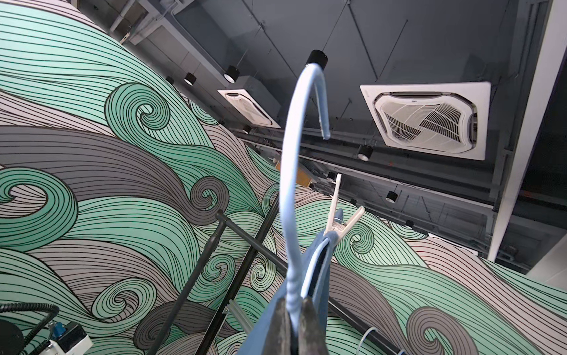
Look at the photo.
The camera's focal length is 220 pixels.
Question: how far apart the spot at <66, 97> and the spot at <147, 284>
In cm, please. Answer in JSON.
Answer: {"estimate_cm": 54.3}

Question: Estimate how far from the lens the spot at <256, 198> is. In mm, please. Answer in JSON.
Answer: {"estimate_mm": 995}

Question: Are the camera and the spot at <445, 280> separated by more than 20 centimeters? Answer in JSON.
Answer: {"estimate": true}

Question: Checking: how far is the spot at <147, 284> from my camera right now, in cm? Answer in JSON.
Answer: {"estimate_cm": 75.1}

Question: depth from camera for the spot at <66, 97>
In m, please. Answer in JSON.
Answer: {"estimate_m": 0.537}

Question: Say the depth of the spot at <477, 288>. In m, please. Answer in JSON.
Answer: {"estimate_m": 0.528}

